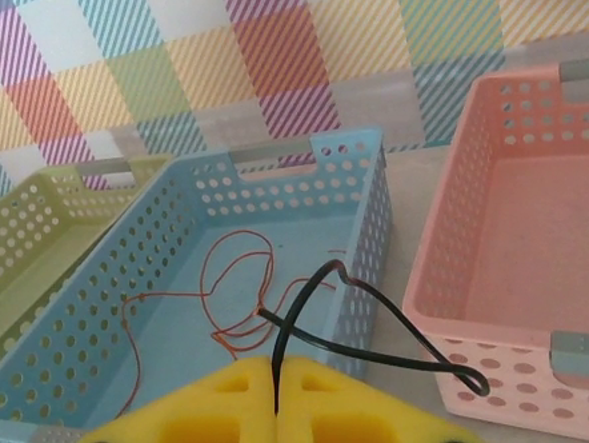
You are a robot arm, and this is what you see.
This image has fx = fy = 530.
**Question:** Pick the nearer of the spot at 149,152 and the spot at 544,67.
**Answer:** the spot at 544,67

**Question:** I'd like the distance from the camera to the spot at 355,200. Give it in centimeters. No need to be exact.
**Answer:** 47 centimetres

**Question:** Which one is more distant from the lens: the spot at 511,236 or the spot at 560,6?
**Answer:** the spot at 560,6

